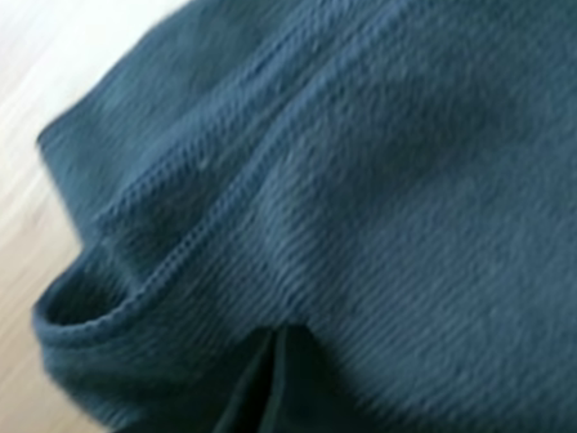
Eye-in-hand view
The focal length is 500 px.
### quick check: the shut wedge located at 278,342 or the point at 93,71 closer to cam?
the shut wedge located at 278,342

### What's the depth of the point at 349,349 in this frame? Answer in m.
0.117 m

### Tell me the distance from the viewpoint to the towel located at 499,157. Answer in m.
0.118 m

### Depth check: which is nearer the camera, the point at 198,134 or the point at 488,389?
the point at 488,389

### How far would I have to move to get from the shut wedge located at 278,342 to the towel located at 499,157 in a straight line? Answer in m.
0.069 m

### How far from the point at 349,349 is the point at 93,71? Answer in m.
0.122 m

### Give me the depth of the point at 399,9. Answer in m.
0.117 m

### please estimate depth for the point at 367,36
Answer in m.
0.118 m

